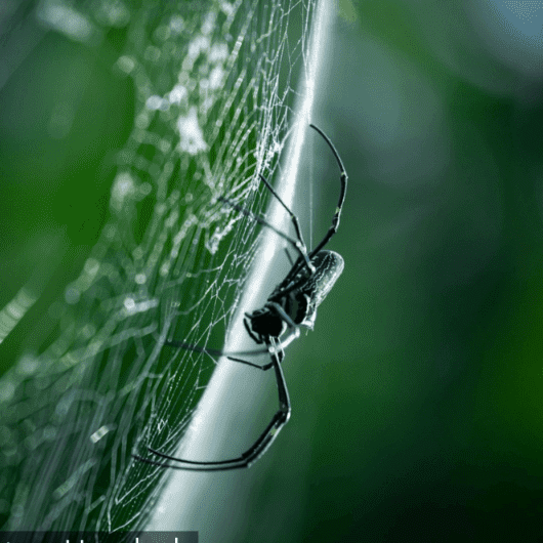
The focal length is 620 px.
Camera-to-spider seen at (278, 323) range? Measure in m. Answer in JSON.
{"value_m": 0.188}
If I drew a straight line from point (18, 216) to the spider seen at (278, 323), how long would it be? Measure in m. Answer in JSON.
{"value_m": 0.099}
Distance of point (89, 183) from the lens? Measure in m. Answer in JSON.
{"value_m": 0.114}
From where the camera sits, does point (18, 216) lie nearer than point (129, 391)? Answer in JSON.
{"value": true}
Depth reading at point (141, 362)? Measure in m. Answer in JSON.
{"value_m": 0.173}
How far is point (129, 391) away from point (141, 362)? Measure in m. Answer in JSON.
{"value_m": 0.009}
